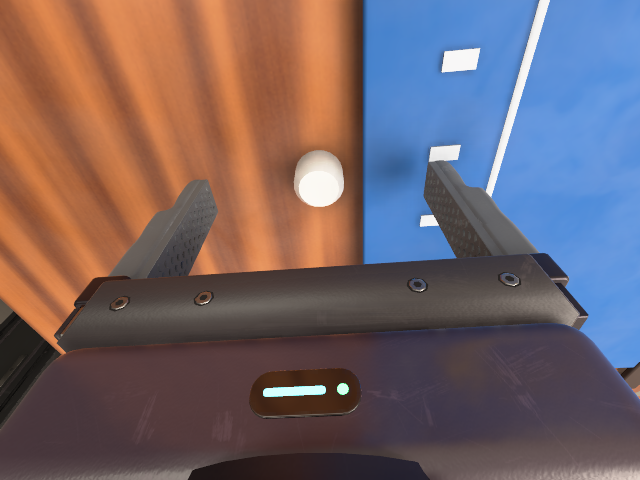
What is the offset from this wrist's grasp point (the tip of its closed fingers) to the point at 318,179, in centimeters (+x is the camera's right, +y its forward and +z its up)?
(0.0, 0.4, 0.5)

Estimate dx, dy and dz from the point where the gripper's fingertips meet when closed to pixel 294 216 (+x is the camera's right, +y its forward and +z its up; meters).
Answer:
(-0.016, 0.043, -0.012)

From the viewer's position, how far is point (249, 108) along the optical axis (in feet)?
0.53

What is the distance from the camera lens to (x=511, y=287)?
69 mm

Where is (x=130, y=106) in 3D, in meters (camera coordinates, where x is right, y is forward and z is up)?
(-0.099, 0.162, 0.070)

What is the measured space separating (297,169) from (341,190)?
0.089 ft

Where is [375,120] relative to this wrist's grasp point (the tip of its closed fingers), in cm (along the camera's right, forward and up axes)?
(2.9, -0.8, 3.2)

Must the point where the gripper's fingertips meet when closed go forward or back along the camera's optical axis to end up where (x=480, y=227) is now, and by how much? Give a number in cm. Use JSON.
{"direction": "back", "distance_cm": 5.4}

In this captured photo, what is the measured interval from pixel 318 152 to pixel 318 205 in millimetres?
30

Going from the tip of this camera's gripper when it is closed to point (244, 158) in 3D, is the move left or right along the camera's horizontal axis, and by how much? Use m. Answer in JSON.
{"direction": "left", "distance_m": 0.043}

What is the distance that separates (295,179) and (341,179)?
0.03m

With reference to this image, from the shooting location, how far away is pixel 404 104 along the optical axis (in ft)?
0.49

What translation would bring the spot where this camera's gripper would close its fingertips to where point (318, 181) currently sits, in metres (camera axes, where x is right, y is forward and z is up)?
(0.000, 0.005, 0.004)

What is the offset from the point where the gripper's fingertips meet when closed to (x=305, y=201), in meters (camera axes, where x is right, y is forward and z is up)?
(-0.007, 0.012, -0.006)

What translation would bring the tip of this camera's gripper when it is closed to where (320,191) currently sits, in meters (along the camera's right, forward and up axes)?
(0.001, 0.008, -0.001)

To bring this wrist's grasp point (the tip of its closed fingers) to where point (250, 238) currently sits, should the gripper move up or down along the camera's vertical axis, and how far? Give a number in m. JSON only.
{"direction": "down", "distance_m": 0.026}

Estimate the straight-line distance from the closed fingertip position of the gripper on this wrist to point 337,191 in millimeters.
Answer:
14

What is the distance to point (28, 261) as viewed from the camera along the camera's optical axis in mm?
231

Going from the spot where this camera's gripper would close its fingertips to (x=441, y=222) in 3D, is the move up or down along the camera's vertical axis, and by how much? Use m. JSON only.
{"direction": "down", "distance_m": 0.020}

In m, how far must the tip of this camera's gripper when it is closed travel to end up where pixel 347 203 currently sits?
0.04
